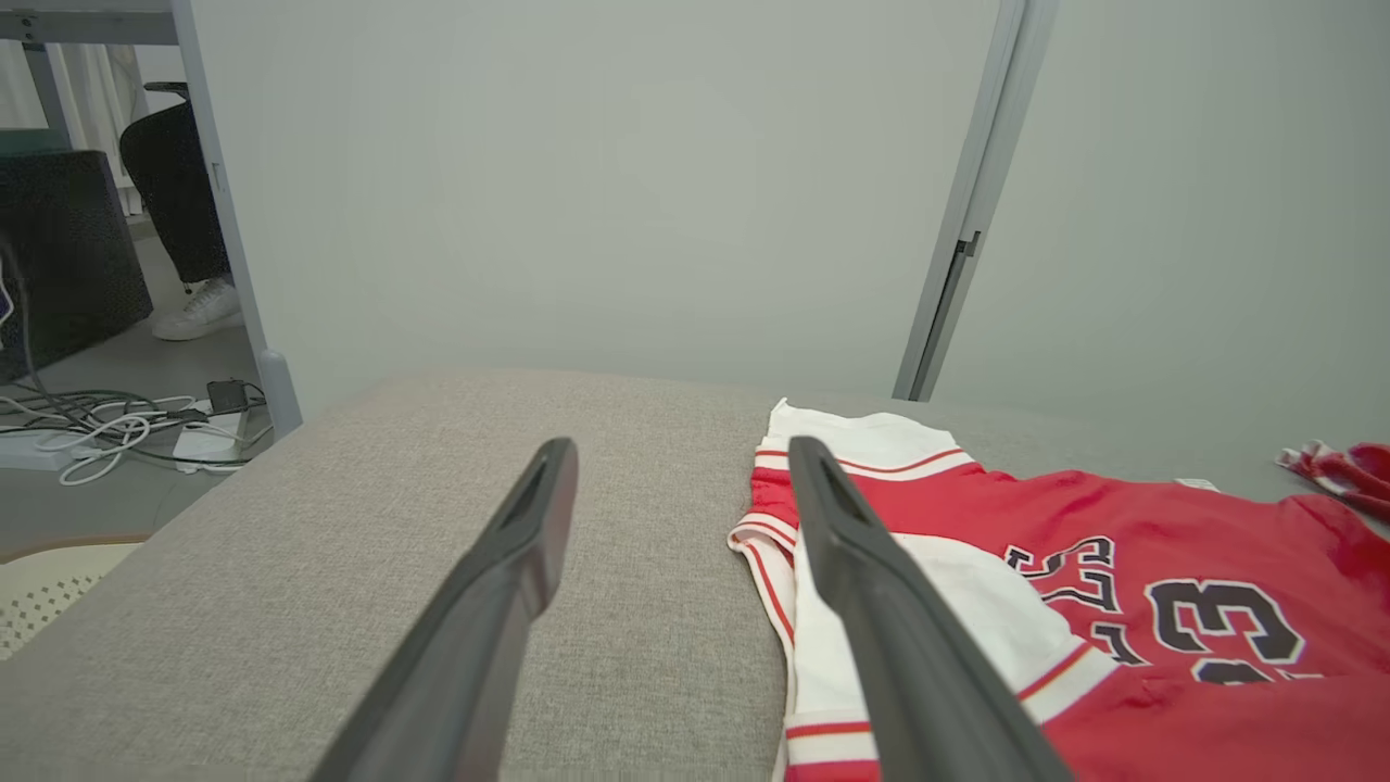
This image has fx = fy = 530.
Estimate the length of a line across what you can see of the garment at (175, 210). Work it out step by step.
Actual span ≈ 42.5 cm
Edges: (152, 114), (194, 283)
Apparent span = √((194 − 152)² + (283 − 114)²) = 174 px
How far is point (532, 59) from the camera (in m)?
0.613
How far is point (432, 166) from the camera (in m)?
0.660
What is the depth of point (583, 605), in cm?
25.0
